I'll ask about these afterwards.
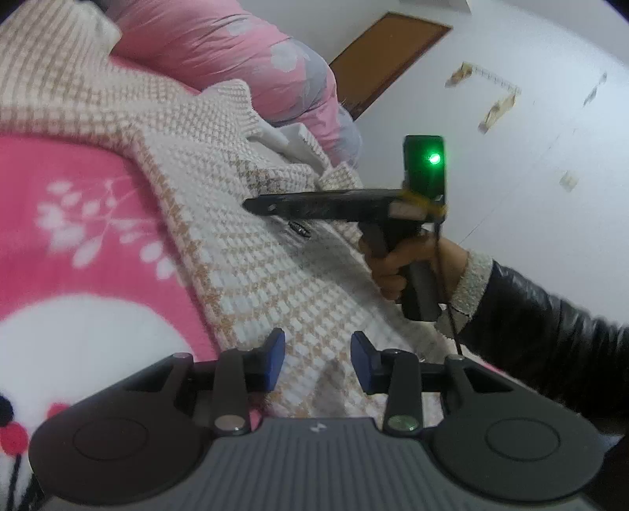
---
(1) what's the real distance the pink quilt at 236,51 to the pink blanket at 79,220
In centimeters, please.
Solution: 53.5 centimetres
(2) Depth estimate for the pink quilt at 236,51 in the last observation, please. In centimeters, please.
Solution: 45.6 centimetres
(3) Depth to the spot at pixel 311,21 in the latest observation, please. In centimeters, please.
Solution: 203.3 centimetres
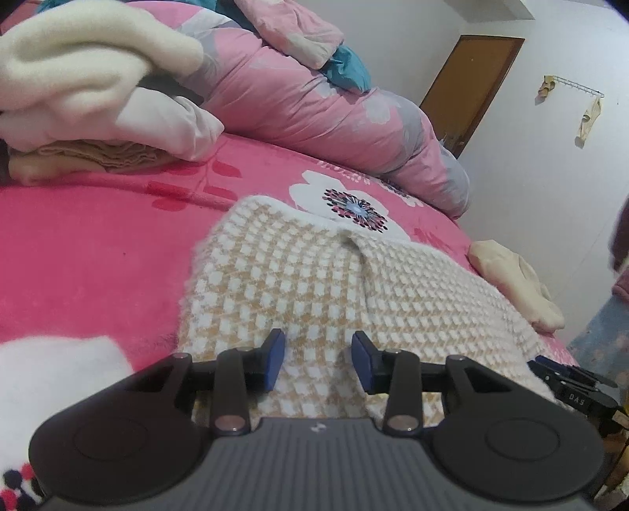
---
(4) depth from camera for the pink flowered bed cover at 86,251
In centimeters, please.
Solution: 15.7 centimetres
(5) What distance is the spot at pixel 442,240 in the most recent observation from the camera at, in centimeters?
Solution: 66.3 centimetres
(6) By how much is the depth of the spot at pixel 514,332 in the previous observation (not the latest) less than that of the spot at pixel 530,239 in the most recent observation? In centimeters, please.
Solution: 108.6 centimetres
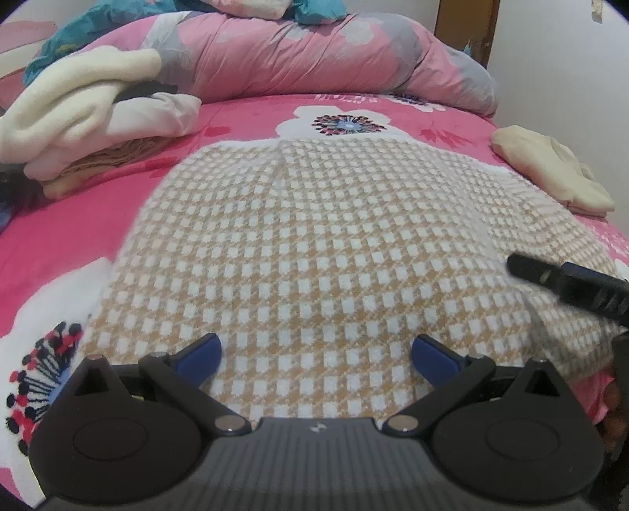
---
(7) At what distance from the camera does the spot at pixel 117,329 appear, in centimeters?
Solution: 13.1 centimetres
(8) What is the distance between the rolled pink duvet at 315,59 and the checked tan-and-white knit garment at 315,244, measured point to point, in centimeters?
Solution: 58.7 centimetres
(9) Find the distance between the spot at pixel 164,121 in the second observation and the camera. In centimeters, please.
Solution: 26.3 centimetres
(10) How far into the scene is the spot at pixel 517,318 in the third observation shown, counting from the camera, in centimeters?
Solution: 14.3 centimetres
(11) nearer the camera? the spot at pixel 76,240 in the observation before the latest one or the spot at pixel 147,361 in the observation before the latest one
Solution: The spot at pixel 147,361 in the observation before the latest one
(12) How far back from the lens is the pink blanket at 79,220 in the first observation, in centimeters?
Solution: 11.0 centimetres
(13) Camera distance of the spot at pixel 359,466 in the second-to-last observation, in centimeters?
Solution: 4.7 centimetres
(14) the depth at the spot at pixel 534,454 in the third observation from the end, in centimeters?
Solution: 3.9 centimetres
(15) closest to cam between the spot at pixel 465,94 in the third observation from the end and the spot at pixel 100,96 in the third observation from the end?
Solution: The spot at pixel 100,96 in the third observation from the end
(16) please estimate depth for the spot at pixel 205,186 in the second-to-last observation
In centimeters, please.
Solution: 33.0 centimetres
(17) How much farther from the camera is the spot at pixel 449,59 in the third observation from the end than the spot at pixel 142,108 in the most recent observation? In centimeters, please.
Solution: 132.7 centimetres
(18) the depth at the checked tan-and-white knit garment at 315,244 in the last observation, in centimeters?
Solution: 18.3 centimetres
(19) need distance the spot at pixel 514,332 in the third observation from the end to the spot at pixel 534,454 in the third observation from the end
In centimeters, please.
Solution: 27.5 centimetres
